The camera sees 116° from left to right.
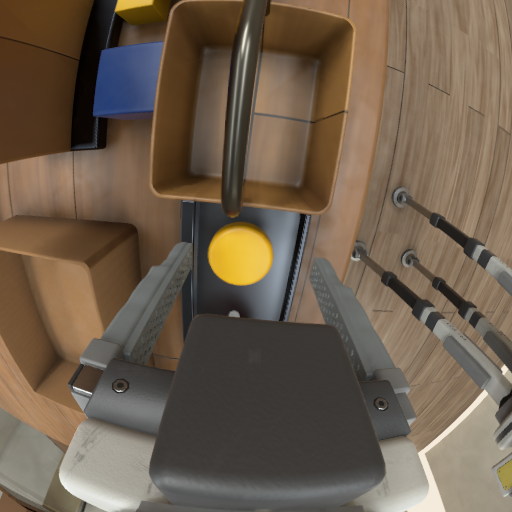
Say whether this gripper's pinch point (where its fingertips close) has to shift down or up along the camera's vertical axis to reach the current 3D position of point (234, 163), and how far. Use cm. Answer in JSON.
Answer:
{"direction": "up", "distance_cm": 3.4}

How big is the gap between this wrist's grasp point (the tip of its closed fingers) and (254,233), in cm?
3.4

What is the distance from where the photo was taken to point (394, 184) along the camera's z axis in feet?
3.218

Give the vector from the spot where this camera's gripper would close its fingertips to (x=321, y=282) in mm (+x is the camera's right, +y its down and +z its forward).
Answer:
(41, 12, -24)

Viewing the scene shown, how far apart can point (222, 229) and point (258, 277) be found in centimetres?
5.0

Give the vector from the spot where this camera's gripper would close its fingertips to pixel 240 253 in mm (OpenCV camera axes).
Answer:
(-10, -6, 33)

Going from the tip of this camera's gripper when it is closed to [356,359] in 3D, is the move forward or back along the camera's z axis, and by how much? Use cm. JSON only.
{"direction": "back", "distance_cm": 8.2}

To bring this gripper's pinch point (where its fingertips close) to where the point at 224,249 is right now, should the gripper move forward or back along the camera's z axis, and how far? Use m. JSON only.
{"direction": "forward", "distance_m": 0.032}

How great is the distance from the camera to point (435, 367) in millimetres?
1535

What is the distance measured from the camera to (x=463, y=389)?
5.821 ft

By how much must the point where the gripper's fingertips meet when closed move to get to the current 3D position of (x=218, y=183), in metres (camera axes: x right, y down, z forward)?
(-0.030, -0.066, 0.042)

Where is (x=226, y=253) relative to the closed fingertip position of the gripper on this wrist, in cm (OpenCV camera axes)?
(-2.1, -0.6, 3.3)

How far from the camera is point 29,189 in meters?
0.230

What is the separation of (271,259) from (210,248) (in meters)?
0.050

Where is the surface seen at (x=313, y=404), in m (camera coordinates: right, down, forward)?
(0.008, 0.022, 0.032)

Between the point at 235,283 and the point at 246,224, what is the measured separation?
51 mm

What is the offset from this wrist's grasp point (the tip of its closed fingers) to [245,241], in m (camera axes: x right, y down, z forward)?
(-0.006, -0.015, 0.029)

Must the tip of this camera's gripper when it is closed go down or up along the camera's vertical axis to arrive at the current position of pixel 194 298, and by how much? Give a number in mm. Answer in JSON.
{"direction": "down", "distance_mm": 39}

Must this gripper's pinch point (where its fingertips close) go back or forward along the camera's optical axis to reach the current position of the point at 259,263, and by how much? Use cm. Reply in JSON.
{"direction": "forward", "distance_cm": 3.7}

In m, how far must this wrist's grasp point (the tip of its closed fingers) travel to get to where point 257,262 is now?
0.036
